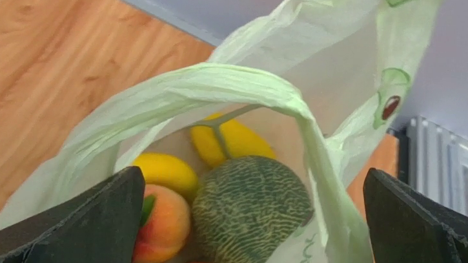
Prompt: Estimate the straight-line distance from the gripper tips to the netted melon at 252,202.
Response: about 9.1 inches

